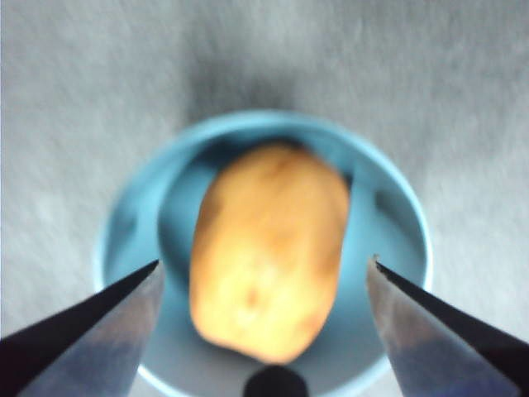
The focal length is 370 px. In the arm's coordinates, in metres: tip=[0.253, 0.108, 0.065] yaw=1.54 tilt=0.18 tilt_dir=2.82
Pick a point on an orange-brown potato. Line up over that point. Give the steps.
Orange-brown potato: pixel (269, 251)
Where the gripper would land: (270, 269)
Offset right in the image ~ 0.000 m
Offset up in the image ~ 0.006 m
Image right, in the arm's axes = (cos(yaw), sin(yaw)) = (cos(1.54), sin(1.54)) = (0.031, 1.000)
Image up, in the arm's axes = (-sin(yaw), cos(yaw)) = (-1.000, 0.031)
Move = offset right * image right + offset up * image up = 0.000 * (0.031, 1.000) + 0.006 * (-1.000, 0.031) = (-0.006, 0.000) m
New position = tip + move = (0.253, 0.108) + (-0.006, 0.000) = (0.247, 0.108) m
Distance to move = sqrt((-0.006)**2 + 0.000**2) = 0.006 m
Already lined up (within 0.02 m)? 0.006 < 0.02, so yes
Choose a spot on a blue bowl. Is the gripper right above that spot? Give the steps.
Blue bowl: pixel (396, 206)
Where the gripper would land: (270, 269)
Offset right in the image ~ 0.048 m
Offset up in the image ~ 0.020 m
Image right, in the arm's axes = (cos(yaw), sin(yaw)) = (cos(1.54), sin(1.54)) = (0.031, 1.000)
Image up, in the arm's axes = (-sin(yaw), cos(yaw)) = (-1.000, 0.031)
Move = offset right * image right + offset up * image up = 0.048 * (0.031, 1.000) + 0.020 * (-1.000, 0.031) = (-0.019, 0.049) m
New position = tip + move = (0.253, 0.108) + (-0.019, 0.049) = (0.234, 0.157) m
Distance to move = sqrt((-0.019)**2 + 0.049**2) = 0.053 m
Lined up (within 0.02 m)? 0.053 >= 0.02, so no
